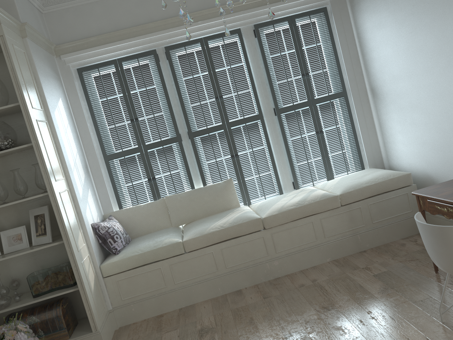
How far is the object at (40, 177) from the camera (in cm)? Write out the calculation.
Opposite edges: (36, 163), (44, 191)
Physical size ~ 25.0 cm
Apparent size = sqrt((44 - 36)**2 + (191 - 163)**2) = 29 px
Focal length ~ 390 px
Distance = focal length * physical size / apparent size = 390 * 25.0 / 29 = 336.2 cm
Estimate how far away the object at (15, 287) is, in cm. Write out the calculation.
Opposite edges: (13, 278), (17, 301)
Physical size ~ 20.0 cm
Apparent size = sqrt((17 - 13)**2 + (301 - 278)**2) = 23 px
Distance = focal length * physical size / apparent size = 390 * 20.0 / 23 = 339.1 cm
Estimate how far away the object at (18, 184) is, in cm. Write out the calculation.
Opposite edges: (16, 168), (23, 197)
Physical size ~ 24.8 cm
Apparent size = sqrt((23 - 16)**2 + (197 - 168)**2) = 30 px
Distance = focal length * physical size / apparent size = 390 * 24.8 / 30 = 322.4 cm
